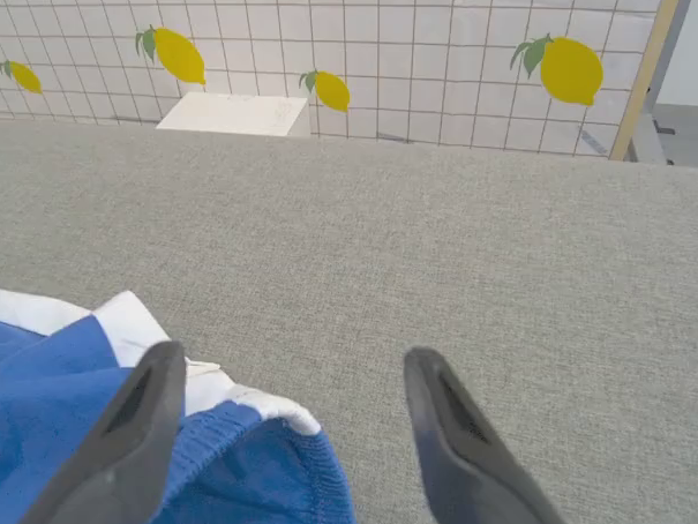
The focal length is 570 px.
What is the distance between the camera and point (x=595, y=391), in mm? A rough figure will do. Number only.
236

What is the distance between the camera and point (x=618, y=345), in mm? A rough figure will do. Number only.
254

What is the distance between the camera and point (x=188, y=96), in mm? A rough figure will do. Number only.
963

What is the distance between the camera and point (x=175, y=136), in mm? A rough figure will do. Number only.
433

What is the distance between the camera and point (x=13, y=249), in mm? A rough figure will do. Number only.
314

